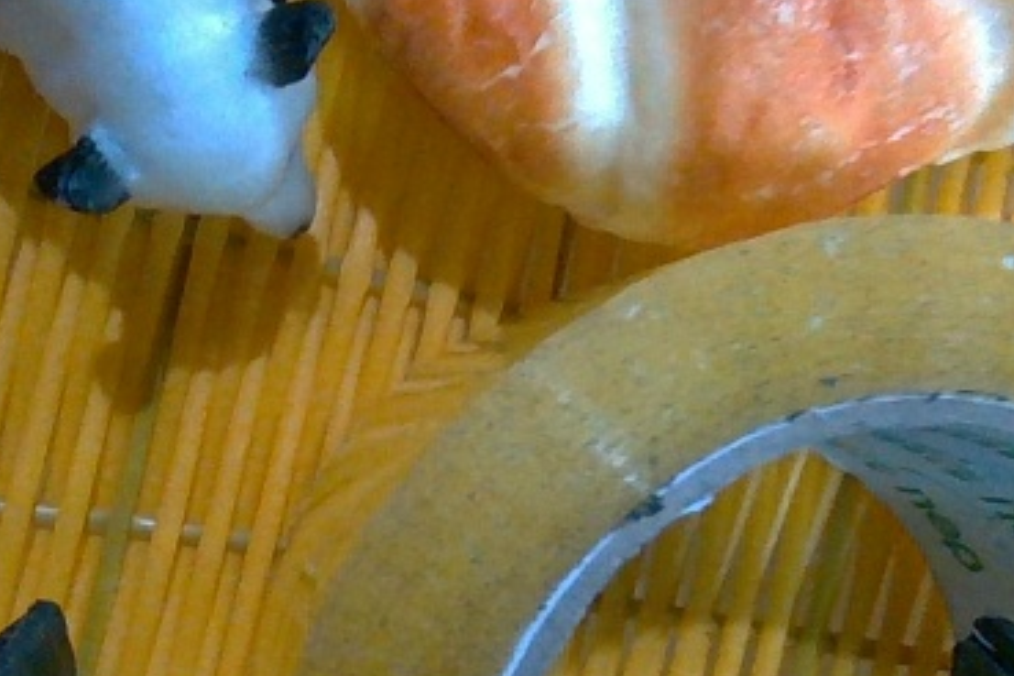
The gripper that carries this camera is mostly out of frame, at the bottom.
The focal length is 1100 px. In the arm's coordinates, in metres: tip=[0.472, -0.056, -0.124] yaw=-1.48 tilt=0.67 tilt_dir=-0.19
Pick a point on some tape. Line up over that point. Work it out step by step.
Tape: pixel (408, 649)
Spot straight below the gripper: (498, 650)
Gap right in the picture ~ -0.013 m
Gap up in the picture ~ 0.002 m
Picture right, in the arm's axes = (cos(yaw), sin(yaw)) = (cos(-1.48), sin(-1.48)) = (0.091, -0.996)
Picture up, in the arm's axes = (-sin(yaw), cos(yaw)) = (0.996, 0.091)
Move = gap right * picture right + gap up * picture up = -0.013 * (0.091, -0.996) + 0.002 * (0.996, 0.091) = (0.001, 0.013) m
New position = tip + move = (0.472, -0.056) + (0.001, 0.013) = (0.473, -0.043) m
Distance to move = sqrt(0.001**2 + 0.013**2) = 0.013 m
Already lined up (within 0.02 m)? 0.013 < 0.02, so yes
